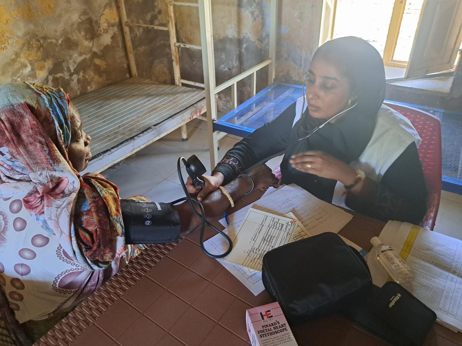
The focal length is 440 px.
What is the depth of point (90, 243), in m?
1.025
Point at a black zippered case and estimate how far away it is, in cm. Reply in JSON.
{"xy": [314, 276], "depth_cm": 82.7}
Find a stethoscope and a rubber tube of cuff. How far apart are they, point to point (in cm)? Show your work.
Stethoscope: pixel (201, 169), depth: about 109.0 cm
Rubber tube of cuff: pixel (200, 216), depth: about 104.4 cm
Difference in the image plane: about 11.3 cm
Depth difference = 109.0 - 104.4 = 4.6 cm
Distance = sqrt(difference in the image plane^2 + depth difference^2) = sqrt(11.3^2 + 4.6^2) = 12.2 cm
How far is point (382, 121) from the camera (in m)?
1.076
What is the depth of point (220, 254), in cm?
95.8
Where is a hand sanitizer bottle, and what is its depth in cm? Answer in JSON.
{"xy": [392, 262], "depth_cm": 89.6}
